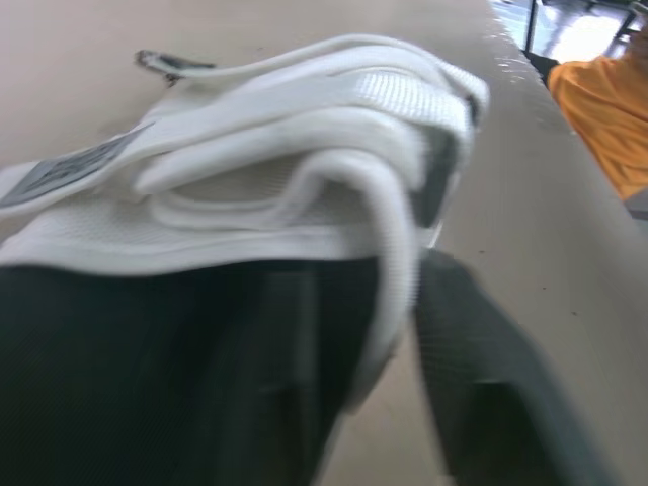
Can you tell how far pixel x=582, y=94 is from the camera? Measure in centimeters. 85.1 centimeters.
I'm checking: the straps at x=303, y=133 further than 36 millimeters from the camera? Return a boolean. True
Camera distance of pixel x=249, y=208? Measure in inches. 3.6 inches.
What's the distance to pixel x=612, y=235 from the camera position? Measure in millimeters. 188 millimeters.
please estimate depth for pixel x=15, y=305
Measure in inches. 4.1 inches.
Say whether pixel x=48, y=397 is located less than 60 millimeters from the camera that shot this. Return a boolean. False
